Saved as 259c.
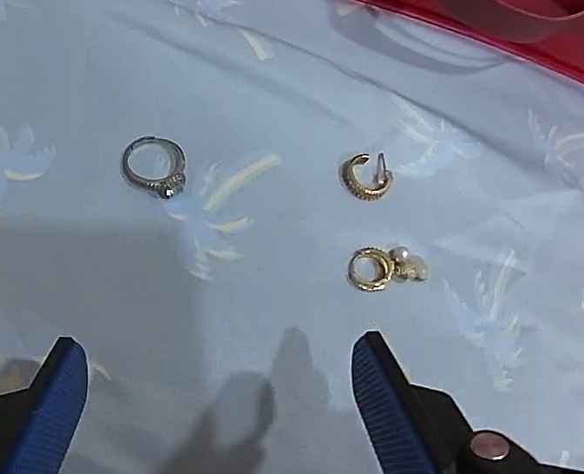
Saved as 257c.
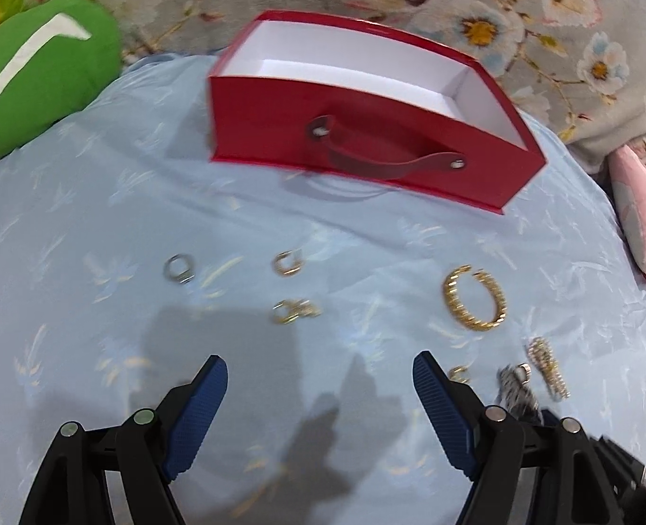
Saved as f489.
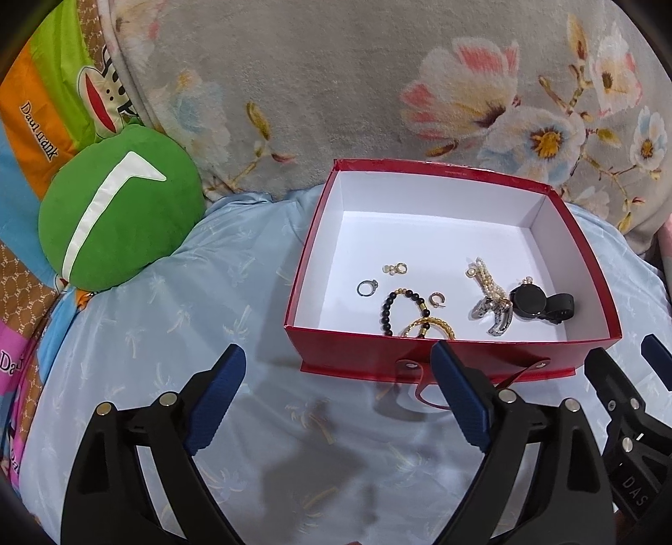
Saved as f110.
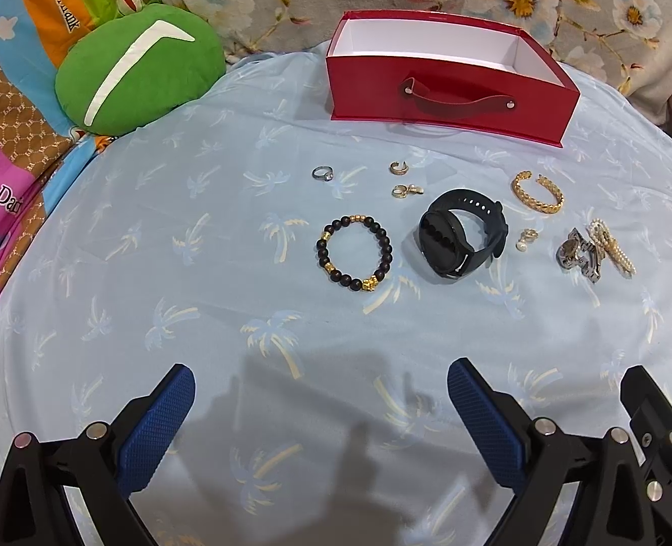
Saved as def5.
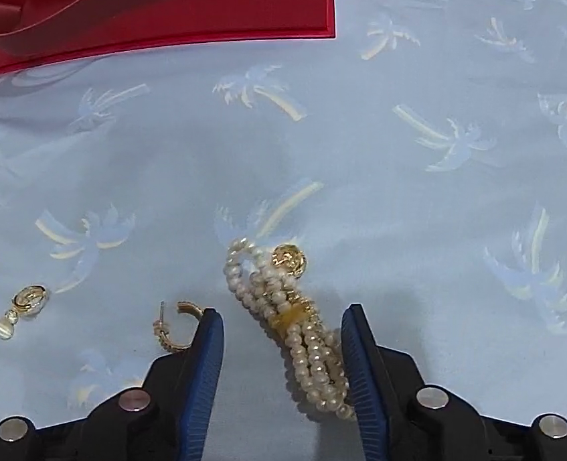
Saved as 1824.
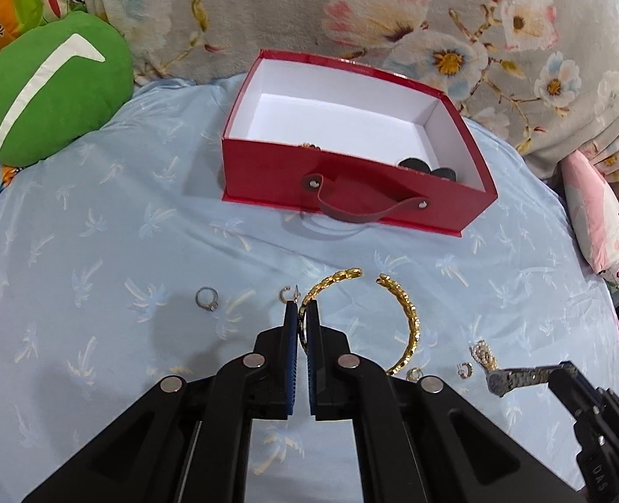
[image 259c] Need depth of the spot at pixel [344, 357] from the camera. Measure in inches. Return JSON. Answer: {"answer_in": 6.4}
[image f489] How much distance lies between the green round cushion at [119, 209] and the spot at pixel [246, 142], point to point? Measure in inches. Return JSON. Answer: {"answer_in": 9.9}
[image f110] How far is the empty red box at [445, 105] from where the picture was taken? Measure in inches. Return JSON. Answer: {"answer_in": 11.5}
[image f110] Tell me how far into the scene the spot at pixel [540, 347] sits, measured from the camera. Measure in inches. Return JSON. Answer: {"answer_in": 7.1}
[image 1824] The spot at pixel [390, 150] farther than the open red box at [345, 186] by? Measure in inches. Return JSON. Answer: {"answer_in": 4.7}
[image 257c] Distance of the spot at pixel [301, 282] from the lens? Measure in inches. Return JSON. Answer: {"answer_in": 7.7}
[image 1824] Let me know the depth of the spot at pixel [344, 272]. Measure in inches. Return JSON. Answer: {"answer_in": 5.3}
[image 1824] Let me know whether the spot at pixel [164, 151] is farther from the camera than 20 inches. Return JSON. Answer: {"answer": false}
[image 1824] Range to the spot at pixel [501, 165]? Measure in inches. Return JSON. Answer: {"answer_in": 18.3}
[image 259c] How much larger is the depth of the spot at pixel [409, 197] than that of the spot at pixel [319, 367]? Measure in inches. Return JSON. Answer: {"answer_in": 1.5}
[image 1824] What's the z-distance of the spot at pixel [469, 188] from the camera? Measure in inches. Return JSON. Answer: {"answer_in": 10.2}
